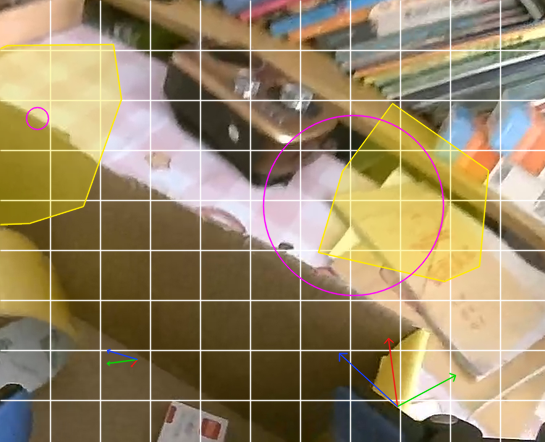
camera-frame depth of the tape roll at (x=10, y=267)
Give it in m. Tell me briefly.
0.199 m, roughly.

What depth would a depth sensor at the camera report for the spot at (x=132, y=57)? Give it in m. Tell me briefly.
0.507 m.

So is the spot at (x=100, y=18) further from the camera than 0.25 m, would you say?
yep

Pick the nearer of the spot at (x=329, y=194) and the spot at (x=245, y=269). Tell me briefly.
The spot at (x=245, y=269) is closer to the camera.

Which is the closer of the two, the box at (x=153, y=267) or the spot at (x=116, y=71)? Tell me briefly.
The box at (x=153, y=267) is nearer.

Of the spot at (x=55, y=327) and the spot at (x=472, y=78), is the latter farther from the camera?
yep

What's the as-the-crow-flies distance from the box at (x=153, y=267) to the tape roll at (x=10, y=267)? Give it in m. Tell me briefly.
0.062 m or so.

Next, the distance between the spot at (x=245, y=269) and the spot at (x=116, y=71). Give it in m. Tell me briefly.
Just about 0.338 m.

